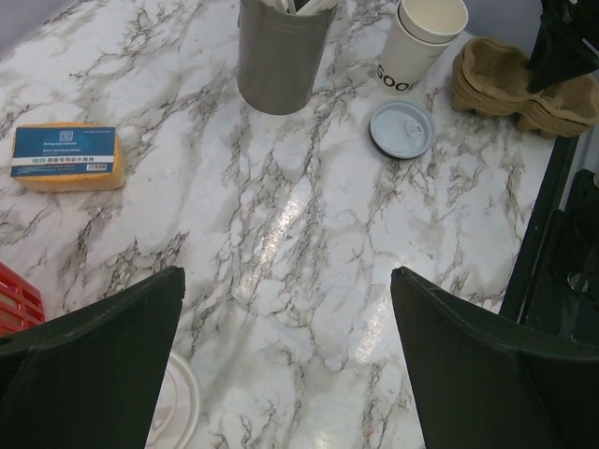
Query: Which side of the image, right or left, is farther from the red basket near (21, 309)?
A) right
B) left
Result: A) right
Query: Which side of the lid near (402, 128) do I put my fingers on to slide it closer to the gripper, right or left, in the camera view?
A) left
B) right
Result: B) right
